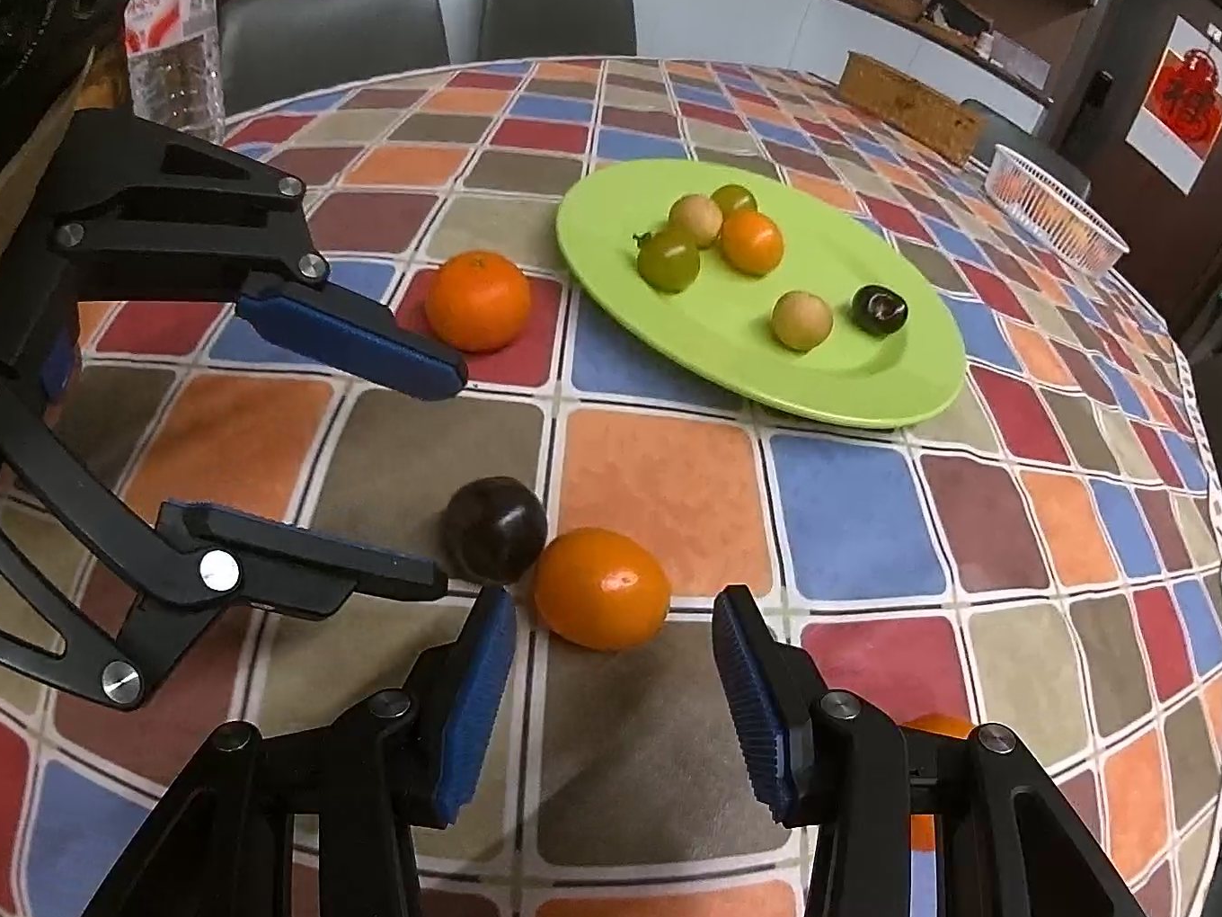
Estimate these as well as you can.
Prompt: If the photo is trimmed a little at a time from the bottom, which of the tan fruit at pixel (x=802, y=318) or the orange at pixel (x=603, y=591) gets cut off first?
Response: The orange.

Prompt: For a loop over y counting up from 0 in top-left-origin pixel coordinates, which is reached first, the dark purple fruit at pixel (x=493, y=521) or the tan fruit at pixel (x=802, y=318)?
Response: The tan fruit.

